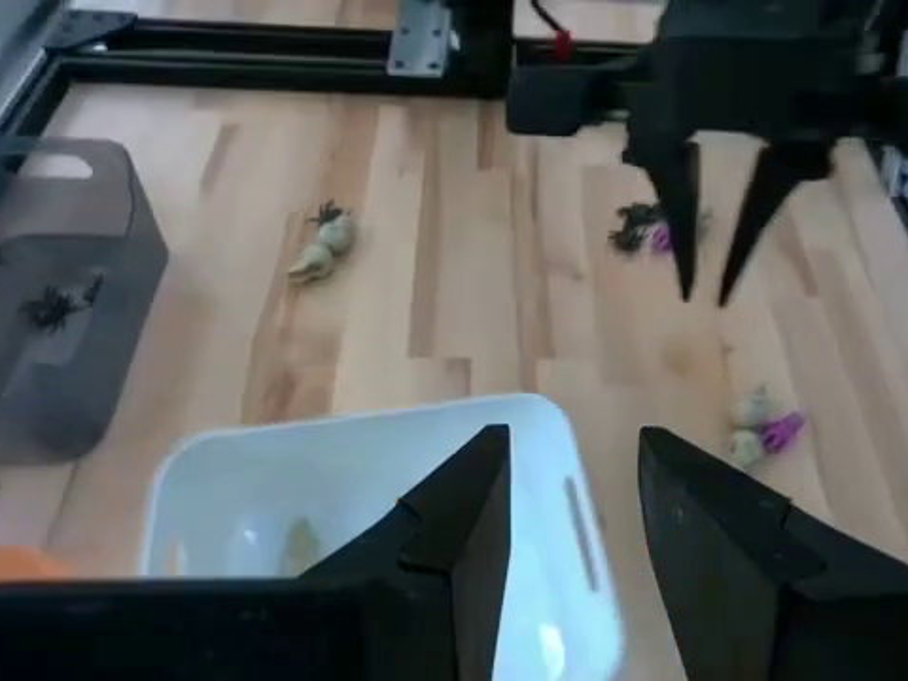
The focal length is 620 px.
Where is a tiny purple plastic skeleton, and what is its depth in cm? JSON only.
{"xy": [778, 432], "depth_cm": 39.1}
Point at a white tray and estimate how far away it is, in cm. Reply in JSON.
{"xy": [244, 479], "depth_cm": 31.6}
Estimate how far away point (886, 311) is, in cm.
46.0
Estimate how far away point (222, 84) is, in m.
0.541
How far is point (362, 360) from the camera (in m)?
0.407
